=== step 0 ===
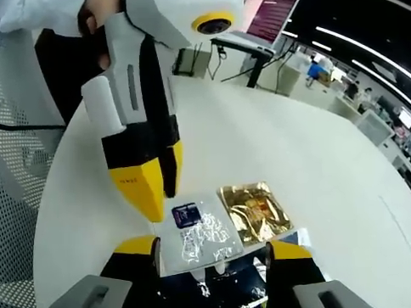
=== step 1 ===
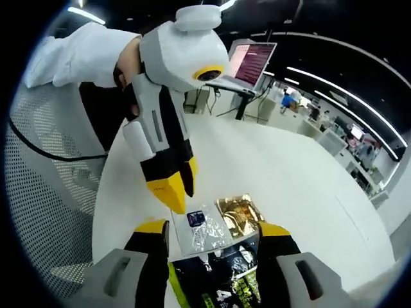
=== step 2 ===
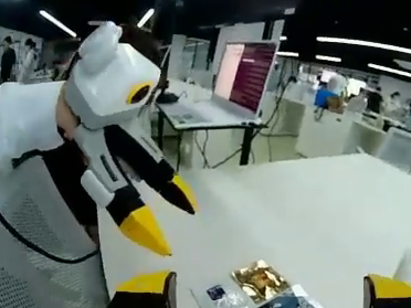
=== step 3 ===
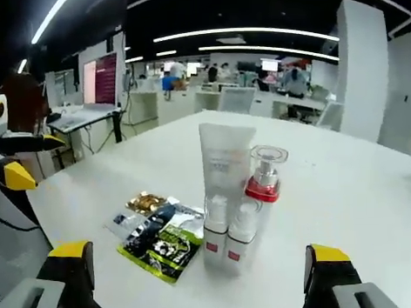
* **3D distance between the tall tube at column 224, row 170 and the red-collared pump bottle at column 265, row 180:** 4.5 centimetres
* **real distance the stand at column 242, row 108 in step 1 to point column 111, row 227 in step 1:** 74.1 centimetres
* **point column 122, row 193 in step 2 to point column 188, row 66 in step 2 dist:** 505.8 centimetres
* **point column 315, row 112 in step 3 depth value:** 279.8 centimetres
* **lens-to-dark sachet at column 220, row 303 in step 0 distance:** 9.0 centimetres
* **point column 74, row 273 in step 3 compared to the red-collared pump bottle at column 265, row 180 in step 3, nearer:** point column 74, row 273 in step 3
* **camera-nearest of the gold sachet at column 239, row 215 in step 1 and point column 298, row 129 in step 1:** the gold sachet at column 239, row 215 in step 1
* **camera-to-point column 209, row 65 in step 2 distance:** 480.3 centimetres
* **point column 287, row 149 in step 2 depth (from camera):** 320.0 centimetres
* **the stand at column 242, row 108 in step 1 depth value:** 69.4 centimetres
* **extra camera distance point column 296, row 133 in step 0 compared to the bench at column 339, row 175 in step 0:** 7.5 centimetres
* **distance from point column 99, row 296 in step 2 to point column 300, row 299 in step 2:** 27.5 centimetres
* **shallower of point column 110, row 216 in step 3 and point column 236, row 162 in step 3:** point column 236, row 162 in step 3
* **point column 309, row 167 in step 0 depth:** 25.4 centimetres
